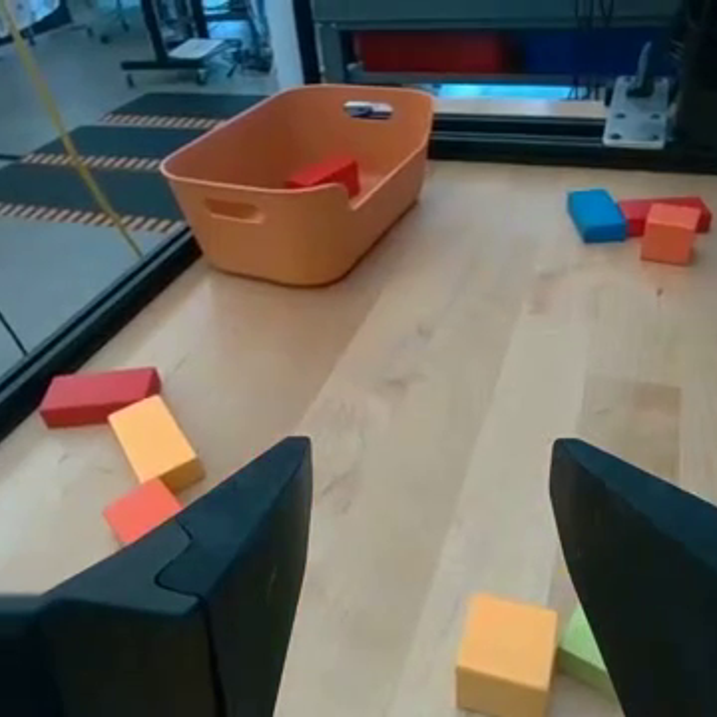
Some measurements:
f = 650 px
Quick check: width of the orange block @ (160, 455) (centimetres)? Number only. 2.8
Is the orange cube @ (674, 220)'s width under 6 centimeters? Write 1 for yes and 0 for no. 1
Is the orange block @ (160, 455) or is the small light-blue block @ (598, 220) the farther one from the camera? small light-blue block
